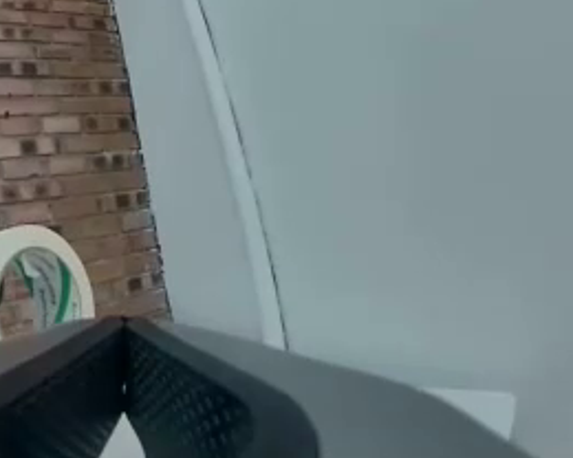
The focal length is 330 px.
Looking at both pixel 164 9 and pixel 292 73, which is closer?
pixel 292 73

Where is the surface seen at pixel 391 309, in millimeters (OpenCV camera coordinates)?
(156, 117, 536)

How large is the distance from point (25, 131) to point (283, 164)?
64.7 centimetres

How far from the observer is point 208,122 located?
2.269 feet

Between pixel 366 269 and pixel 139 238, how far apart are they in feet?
2.02

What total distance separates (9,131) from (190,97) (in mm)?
478

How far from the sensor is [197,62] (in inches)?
26.52

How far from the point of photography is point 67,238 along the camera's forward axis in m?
0.72

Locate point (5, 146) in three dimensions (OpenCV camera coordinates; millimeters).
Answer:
(-664, -183, 592)

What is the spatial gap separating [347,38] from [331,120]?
4.89 inches

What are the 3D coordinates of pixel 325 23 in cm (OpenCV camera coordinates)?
(8.2, -30.9, 48.9)

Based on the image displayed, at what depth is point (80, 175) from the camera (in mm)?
750

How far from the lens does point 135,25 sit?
2.576 feet

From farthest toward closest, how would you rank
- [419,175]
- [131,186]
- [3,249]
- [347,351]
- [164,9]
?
[131,186]
[164,9]
[347,351]
[419,175]
[3,249]

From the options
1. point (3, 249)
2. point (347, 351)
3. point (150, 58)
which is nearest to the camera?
point (3, 249)

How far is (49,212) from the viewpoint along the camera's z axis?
2.245 feet

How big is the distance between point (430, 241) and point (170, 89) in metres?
0.65

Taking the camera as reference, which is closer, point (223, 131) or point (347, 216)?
point (347, 216)

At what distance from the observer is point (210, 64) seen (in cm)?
62.4

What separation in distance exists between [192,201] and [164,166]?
0.474 ft

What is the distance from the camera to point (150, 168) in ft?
2.88

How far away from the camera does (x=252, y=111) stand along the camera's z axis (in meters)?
0.62

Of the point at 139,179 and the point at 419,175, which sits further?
the point at 139,179
